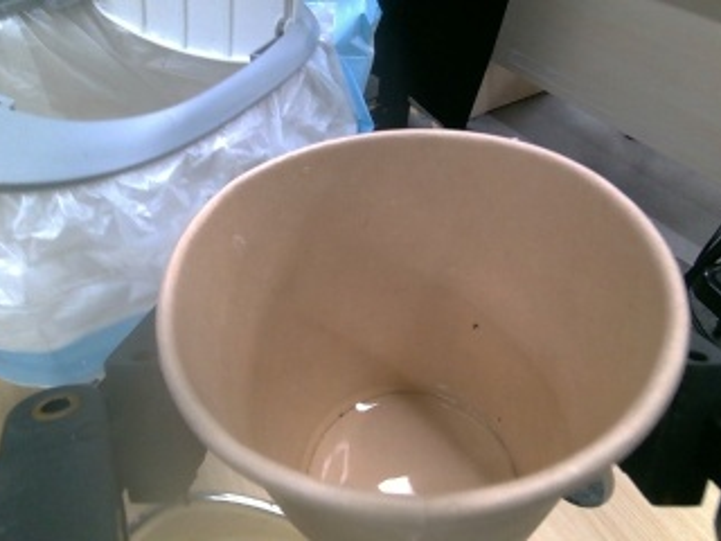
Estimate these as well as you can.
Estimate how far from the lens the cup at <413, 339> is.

0.134 meters

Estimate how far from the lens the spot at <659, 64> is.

1.287 meters

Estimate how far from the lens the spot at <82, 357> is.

0.191 meters

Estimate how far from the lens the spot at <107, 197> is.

0.172 meters

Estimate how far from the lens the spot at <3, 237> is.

0.171 meters

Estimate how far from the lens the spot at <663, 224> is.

1.525 meters

